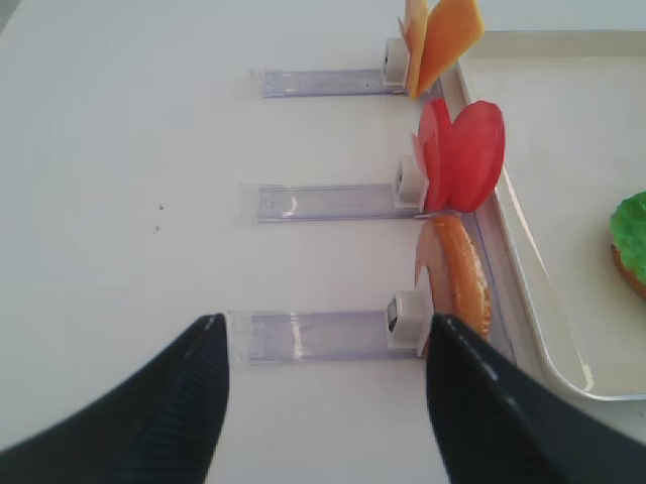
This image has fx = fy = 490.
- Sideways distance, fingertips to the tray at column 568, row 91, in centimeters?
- Right by 23.6 cm
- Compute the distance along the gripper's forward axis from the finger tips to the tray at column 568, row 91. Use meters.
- 0.382 m
